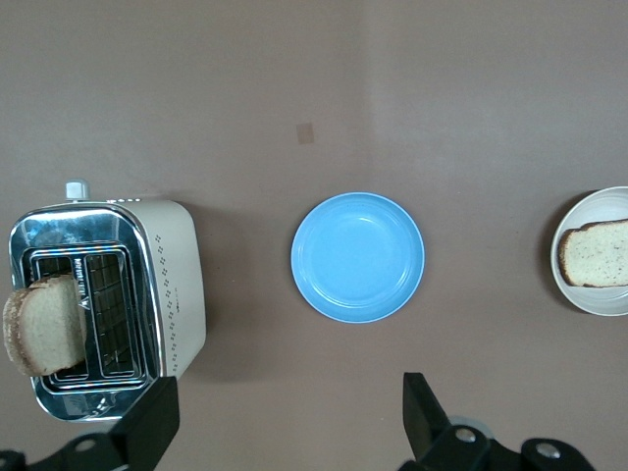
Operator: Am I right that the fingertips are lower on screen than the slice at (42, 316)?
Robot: yes
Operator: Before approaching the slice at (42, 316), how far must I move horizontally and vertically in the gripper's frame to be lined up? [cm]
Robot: left 27.4 centimetres, down 3.7 centimetres
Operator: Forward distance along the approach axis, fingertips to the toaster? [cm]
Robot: around 24.4 centimetres
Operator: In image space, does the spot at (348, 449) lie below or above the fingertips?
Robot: below
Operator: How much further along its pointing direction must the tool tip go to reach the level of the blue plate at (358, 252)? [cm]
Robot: around 42.2 centimetres
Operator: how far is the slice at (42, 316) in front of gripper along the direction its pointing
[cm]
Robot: around 22.2 centimetres
